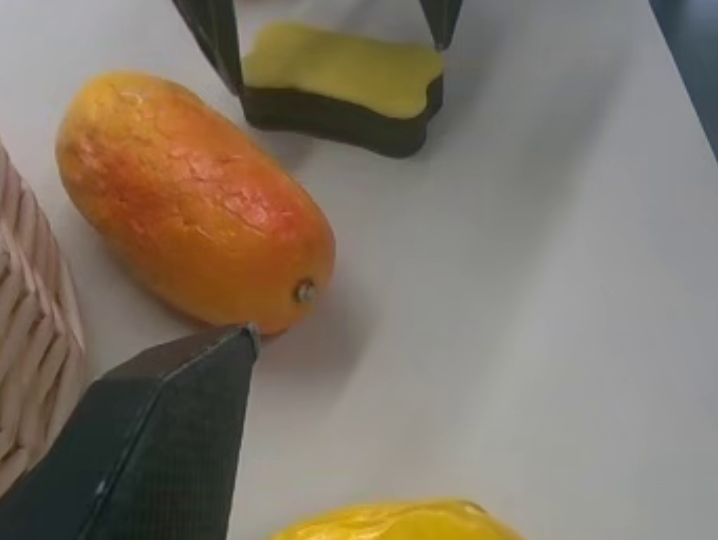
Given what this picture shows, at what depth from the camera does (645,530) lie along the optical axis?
206mm

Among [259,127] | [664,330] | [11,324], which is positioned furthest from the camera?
[259,127]

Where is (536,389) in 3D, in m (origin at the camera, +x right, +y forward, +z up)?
(0.051, 0.235, -0.035)

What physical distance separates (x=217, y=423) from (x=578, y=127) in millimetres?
240

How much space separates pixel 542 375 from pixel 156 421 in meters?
0.180

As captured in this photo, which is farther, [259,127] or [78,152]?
[259,127]

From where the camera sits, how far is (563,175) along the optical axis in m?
0.284

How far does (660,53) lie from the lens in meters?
0.320

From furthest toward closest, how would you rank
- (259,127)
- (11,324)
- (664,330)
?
(259,127) > (664,330) > (11,324)

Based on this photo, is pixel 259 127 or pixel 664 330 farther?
pixel 259 127

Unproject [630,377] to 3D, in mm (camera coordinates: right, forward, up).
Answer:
(79, 234, -31)

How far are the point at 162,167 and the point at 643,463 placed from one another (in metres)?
0.154

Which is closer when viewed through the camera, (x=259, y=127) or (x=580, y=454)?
(x=580, y=454)

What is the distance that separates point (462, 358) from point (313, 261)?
0.177 ft

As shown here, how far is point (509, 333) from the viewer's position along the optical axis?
0.812ft

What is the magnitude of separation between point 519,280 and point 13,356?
0.473 ft

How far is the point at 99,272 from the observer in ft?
0.900

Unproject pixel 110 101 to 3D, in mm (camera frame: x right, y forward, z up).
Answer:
(-70, 245, 48)

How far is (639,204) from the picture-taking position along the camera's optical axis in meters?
0.274

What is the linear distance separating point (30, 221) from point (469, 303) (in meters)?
0.124

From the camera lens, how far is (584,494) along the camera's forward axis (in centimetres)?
21.3

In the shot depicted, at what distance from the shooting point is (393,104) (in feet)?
0.918

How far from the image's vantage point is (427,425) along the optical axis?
0.232 metres
